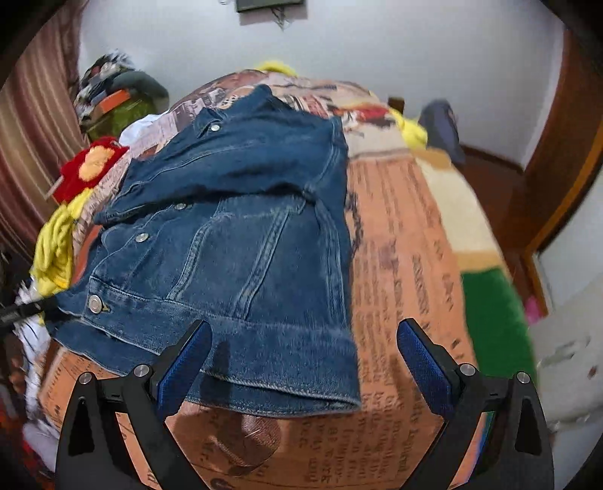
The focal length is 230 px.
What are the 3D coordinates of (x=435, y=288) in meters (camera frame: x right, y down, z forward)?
(0.129, 0.033, 0.199)

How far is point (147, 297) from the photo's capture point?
0.472 ft

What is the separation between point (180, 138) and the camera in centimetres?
40.6

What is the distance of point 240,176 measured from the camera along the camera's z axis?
0.285 m

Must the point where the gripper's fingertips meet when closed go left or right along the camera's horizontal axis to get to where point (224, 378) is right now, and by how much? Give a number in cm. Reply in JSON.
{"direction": "left", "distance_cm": 4.7}

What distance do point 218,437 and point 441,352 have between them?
0.420ft

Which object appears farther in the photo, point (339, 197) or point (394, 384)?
point (339, 197)

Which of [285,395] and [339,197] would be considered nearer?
[285,395]

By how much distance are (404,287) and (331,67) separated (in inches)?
59.51

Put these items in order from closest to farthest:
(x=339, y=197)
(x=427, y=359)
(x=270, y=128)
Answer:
(x=427, y=359) < (x=339, y=197) < (x=270, y=128)

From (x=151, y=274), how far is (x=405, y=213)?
279mm

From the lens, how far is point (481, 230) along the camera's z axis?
25.2cm

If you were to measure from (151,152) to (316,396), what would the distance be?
2.017 ft

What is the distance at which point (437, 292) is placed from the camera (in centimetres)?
19.6

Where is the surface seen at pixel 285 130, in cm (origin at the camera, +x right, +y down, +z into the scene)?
(-3.1, -21.0, 35.3)

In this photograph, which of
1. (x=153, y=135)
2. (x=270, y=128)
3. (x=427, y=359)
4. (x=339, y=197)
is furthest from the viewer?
(x=153, y=135)

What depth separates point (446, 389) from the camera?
0.190 ft

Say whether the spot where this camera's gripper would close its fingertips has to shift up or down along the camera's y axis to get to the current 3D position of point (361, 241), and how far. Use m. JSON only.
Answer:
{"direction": "up", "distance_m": 0.051}

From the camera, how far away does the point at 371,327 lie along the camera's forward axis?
0.602ft

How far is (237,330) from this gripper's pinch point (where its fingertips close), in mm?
45

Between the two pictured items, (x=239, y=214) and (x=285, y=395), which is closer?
(x=285, y=395)

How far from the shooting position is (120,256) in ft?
0.562

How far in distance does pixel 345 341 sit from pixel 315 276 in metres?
0.055

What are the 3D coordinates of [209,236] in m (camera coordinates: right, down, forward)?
(-0.089, -0.017, 0.206)

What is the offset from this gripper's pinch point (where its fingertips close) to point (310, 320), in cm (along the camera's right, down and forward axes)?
(0.3, 0.5, 1.6)

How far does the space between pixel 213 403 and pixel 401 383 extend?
12.4 cm

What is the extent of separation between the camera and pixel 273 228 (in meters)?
0.227
